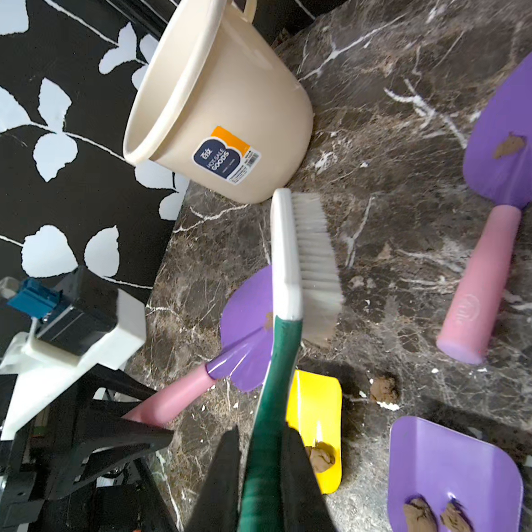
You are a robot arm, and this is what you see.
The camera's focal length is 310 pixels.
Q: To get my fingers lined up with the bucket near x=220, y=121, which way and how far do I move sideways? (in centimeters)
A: About 4.1 centimeters left.
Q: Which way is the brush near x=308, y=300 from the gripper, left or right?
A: Confirmed: right.
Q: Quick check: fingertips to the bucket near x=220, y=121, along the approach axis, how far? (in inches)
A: Looks like 11.2 inches.
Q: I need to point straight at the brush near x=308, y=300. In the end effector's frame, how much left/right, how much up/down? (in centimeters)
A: Move the gripper 1.9 centimeters right and 2.3 centimeters up.
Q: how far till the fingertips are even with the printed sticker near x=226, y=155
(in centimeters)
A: Around 30.2 centimeters forward.
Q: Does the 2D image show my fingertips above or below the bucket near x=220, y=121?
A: The fingertips appear below the bucket near x=220, y=121 in the 2D image.
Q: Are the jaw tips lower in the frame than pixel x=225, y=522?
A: No.
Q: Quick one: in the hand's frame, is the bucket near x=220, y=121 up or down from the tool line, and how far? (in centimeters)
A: Move 7.0 centimeters up.
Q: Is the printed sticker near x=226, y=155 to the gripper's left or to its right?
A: For the printed sticker near x=226, y=155, it's left.
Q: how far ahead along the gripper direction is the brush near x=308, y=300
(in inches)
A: Still 1.5 inches.
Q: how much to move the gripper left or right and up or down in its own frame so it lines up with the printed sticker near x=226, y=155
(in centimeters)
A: Shift 3.8 centimeters left and 3.5 centimeters up.
